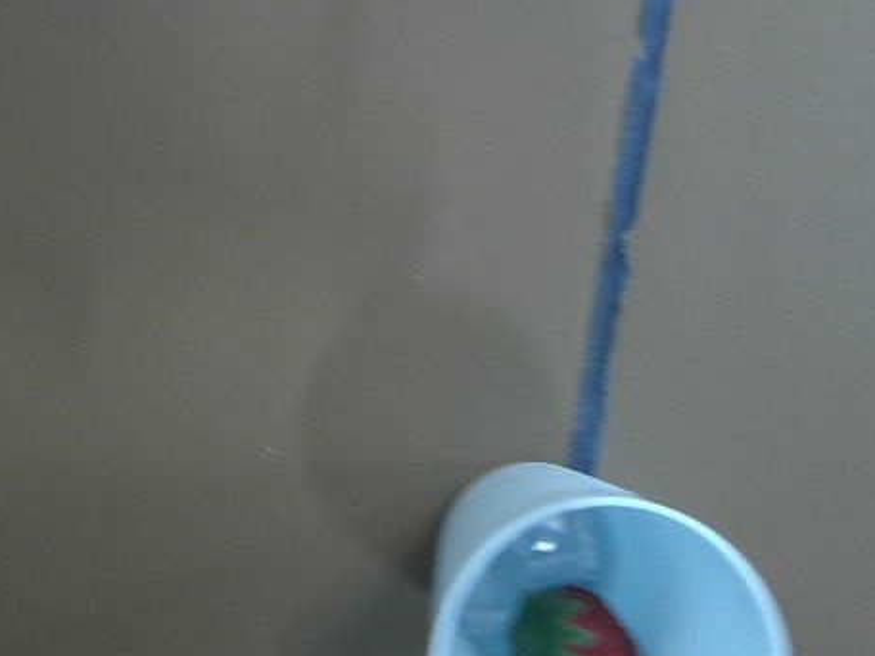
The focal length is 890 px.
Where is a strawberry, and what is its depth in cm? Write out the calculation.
Pixel: (574, 653)
Endpoints: (513, 645), (632, 645)
Apparent span = 632 - 513 = 119 px
True span ≈ 3.5 cm
Depth = focal length * true span / apparent span = 890 * 3.5 / 119 = 26.2 cm
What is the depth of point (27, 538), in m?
0.271
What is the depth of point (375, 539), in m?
0.276
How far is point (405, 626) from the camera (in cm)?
27.6
